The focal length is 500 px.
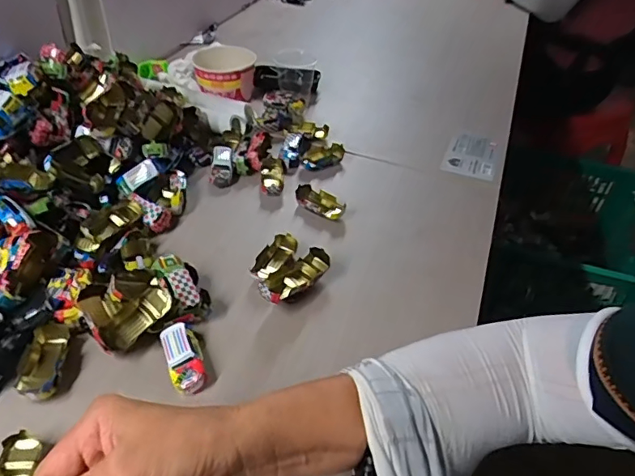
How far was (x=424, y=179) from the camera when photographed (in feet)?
2.040

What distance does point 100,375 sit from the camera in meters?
0.413

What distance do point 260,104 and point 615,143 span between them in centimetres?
99.3

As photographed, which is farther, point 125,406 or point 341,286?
point 341,286

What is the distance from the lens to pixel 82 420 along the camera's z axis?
285mm

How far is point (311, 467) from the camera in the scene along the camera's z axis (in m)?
0.308

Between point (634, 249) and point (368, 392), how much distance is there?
948mm

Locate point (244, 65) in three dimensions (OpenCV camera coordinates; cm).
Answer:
(-10.7, -25.3, 72.7)

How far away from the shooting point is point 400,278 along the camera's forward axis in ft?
1.726

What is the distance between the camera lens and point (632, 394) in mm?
271

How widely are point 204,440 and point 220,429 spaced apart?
0.037ft

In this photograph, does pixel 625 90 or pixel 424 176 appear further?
pixel 625 90

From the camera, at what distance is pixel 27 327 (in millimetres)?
415

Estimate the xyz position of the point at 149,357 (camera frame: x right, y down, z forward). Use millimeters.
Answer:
(-142, 101, 420)

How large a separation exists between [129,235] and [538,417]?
1.318 feet

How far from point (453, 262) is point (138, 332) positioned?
0.326 meters

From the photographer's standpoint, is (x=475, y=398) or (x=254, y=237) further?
(x=254, y=237)

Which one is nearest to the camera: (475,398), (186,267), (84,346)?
(475,398)

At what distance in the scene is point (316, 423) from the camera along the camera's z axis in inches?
11.78

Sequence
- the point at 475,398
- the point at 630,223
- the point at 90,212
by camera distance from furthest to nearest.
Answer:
the point at 630,223, the point at 90,212, the point at 475,398

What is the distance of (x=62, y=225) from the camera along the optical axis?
1.651 feet

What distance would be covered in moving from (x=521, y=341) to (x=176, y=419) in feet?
0.772

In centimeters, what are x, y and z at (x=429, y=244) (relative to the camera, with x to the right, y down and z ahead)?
(12.5, 0.7, 55.5)
